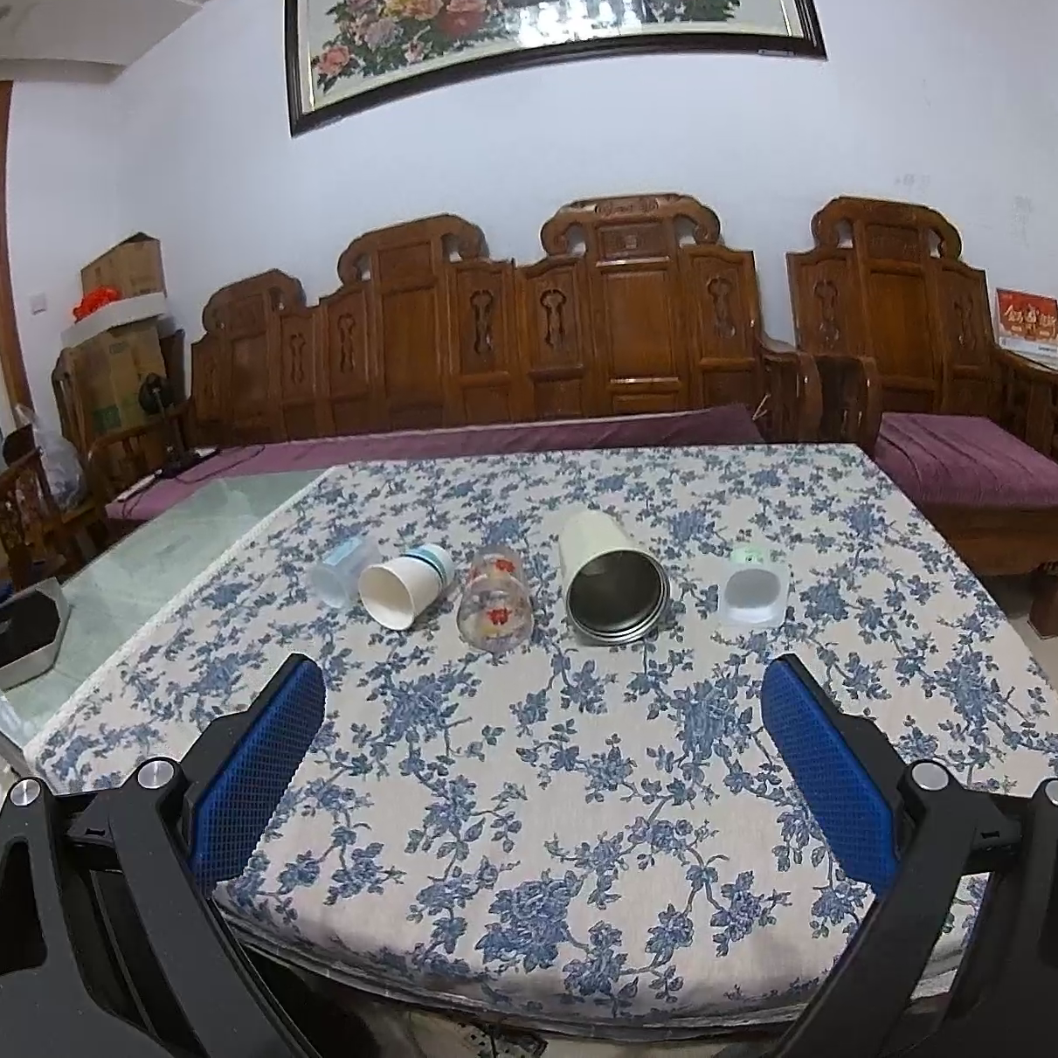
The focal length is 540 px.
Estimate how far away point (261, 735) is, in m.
0.08
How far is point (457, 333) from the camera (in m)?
1.58
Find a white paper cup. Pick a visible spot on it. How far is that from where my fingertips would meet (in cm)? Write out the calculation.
Where the fingertips would meet: at (546, 659), depth ≈ 12.9 cm
White paper cup: at (397, 591), depth ≈ 50.3 cm
Forward = object depth - fingertip depth = 50.3 - 12.9 = 37.4 cm
Right of the fingertips ≈ -14.1 cm
Down from the fingertips ≈ 4.0 cm
Total distance = √(forward² + right² + down²) = √(37.4² + (-14.1)² + 4.0²) = 40.2 cm
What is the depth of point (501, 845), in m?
0.29
